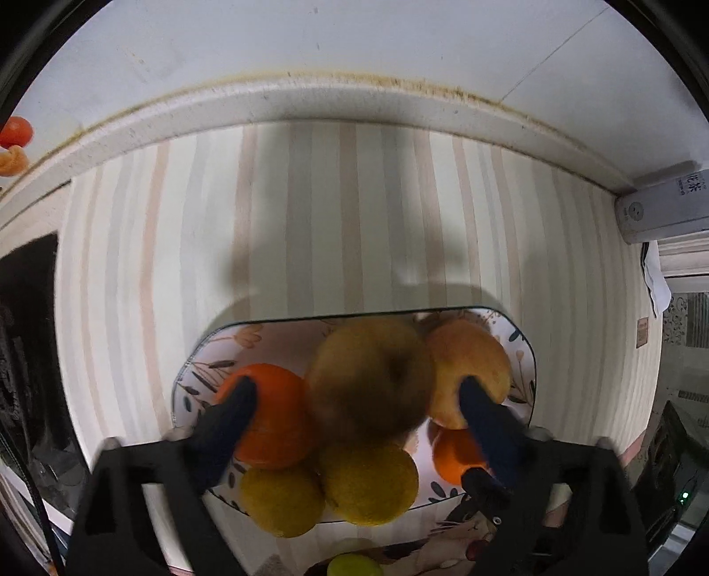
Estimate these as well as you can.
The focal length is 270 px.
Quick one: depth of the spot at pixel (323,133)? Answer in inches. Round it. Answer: 7 inches
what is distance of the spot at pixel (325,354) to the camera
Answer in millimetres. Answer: 139 millimetres
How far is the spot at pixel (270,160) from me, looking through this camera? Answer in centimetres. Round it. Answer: 18 centimetres
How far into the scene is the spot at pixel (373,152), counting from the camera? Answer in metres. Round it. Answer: 0.19 metres
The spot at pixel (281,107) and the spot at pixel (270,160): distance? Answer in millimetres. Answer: 44 millimetres
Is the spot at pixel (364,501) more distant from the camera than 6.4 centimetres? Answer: yes
